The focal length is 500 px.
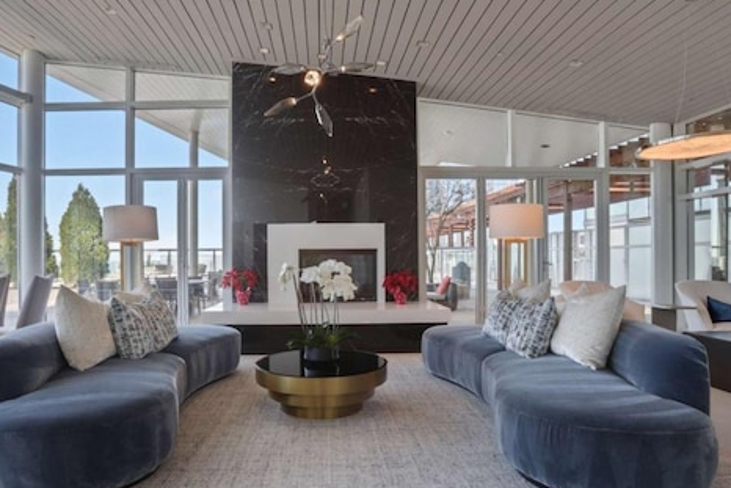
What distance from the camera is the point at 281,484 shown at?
2383mm

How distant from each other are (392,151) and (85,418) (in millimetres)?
5204

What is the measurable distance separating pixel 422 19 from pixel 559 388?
3718 millimetres

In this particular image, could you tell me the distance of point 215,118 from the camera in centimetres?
694

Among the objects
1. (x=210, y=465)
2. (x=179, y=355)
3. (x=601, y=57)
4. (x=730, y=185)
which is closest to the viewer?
(x=210, y=465)

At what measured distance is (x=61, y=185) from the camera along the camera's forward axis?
6694 millimetres

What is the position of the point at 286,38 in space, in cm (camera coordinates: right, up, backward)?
(-88, 224, -551)

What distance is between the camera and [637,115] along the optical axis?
288 inches

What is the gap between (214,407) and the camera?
358 cm

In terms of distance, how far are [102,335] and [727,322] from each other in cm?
571

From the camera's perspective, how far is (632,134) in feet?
25.6

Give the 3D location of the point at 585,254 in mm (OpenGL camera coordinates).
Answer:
(3247, -172, -7630)

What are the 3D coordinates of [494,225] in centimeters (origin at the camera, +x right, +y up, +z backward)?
(145, 21, -577)

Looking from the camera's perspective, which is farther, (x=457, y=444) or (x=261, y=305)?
(x=261, y=305)

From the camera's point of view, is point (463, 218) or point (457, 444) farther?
point (463, 218)

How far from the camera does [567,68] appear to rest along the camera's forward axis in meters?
5.84

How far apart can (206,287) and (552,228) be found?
16.8 ft

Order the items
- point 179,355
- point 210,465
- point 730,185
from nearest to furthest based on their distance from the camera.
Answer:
point 210,465 → point 179,355 → point 730,185

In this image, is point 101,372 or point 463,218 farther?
point 463,218

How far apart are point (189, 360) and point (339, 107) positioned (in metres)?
4.06

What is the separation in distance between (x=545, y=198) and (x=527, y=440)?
5719mm

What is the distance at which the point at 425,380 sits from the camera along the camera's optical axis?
14.5 feet

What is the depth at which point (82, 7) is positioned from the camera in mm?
4980
